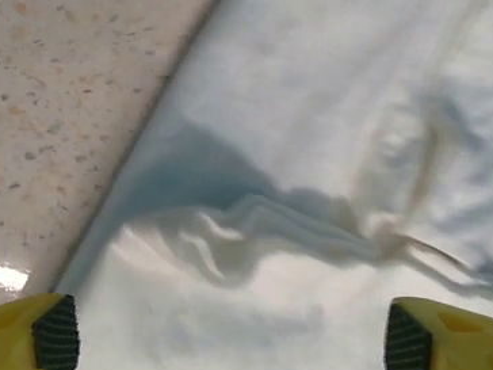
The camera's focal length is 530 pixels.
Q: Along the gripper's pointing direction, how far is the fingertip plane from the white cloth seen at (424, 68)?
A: Around 13.7 cm forward.
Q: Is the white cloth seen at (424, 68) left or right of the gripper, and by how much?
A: Probably 8.0 cm right.
